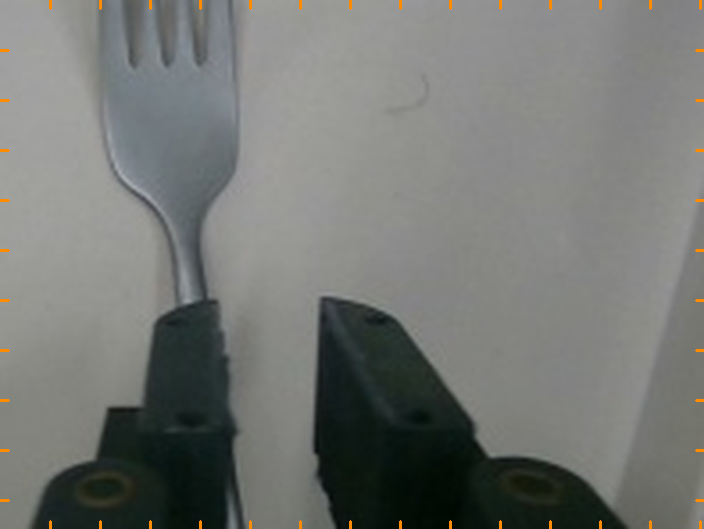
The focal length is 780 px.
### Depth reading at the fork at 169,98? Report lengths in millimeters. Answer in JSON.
{"value_mm": 139}

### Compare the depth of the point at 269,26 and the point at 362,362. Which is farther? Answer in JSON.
{"value": "point at 269,26"}

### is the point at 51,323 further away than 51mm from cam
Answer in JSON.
{"value": true}

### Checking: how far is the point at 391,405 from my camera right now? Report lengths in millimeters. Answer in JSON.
{"value_mm": 80}

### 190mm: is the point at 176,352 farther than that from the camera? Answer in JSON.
{"value": false}

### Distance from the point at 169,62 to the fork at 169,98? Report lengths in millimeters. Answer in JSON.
{"value_mm": 7}

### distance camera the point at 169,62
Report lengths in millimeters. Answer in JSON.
{"value_mm": 141}

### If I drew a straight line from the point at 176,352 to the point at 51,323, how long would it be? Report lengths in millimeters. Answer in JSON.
{"value_mm": 44}

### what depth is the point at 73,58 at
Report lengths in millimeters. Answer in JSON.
{"value_mm": 135}

